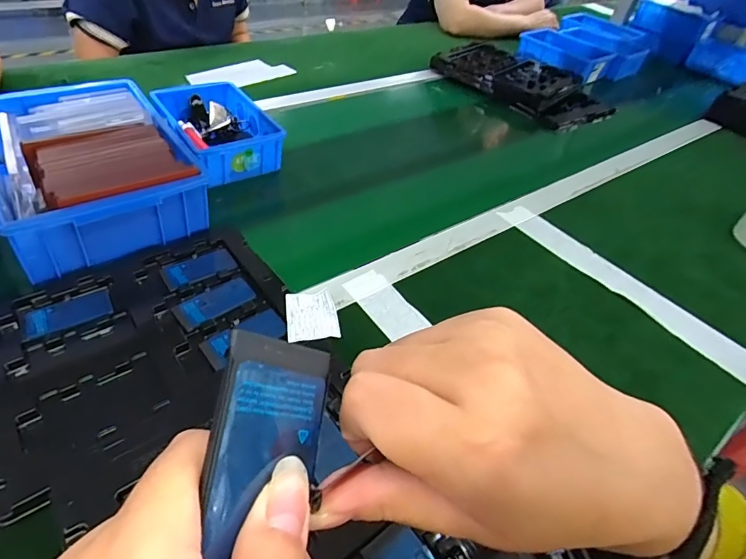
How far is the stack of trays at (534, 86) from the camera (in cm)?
98.9
